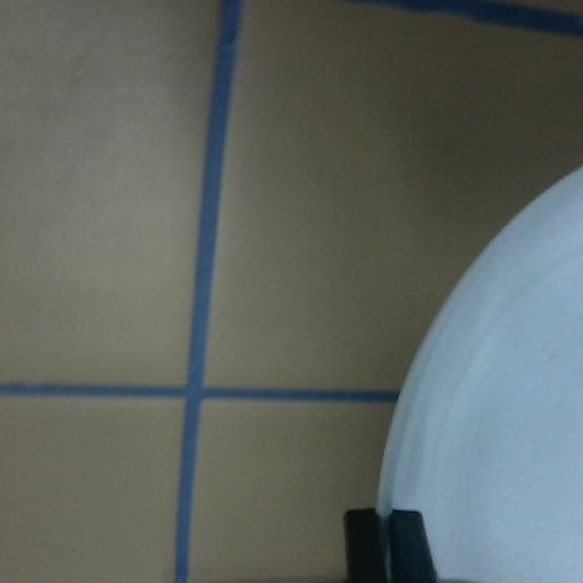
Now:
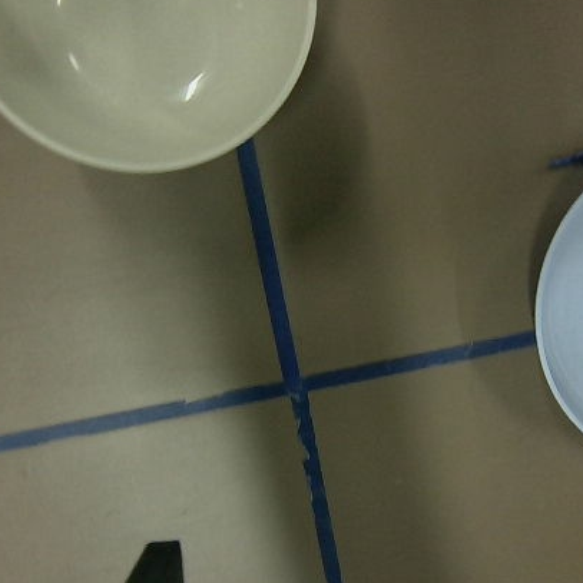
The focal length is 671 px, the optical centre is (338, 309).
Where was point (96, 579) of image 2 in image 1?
[274, 274]
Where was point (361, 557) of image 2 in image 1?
hidden
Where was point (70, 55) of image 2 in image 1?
out of view
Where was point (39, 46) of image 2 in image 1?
out of view
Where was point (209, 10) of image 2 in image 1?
out of view
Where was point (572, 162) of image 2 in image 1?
out of view
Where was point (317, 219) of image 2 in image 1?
out of view
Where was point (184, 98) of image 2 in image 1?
out of view
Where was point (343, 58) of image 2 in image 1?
out of view
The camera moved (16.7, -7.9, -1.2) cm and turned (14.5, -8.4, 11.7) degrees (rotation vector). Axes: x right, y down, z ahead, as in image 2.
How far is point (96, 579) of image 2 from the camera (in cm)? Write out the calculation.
In image 1: (274, 274)
Lens distortion: small
Corrected for the turn = (274, 274) rotated by (-14.5, 8.4, -11.7) degrees = (384, 449)
Parallax in x = 384 - 96 = 288 px
Pixels from centre = 384 - 338 = 46 px
Depth = (focal length * move right - pixels from centre * move ahead) / parallax = (671 * 16.7 - 46 * (-1.2)) / 288 = (11205.7 - (-55.2)) / 288 = 11260.9 / 288 = 39.1 cm
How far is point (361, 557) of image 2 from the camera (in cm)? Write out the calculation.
In image 1: hidden, so can't triangulate
Estimated depth ≈ 40.8 cm
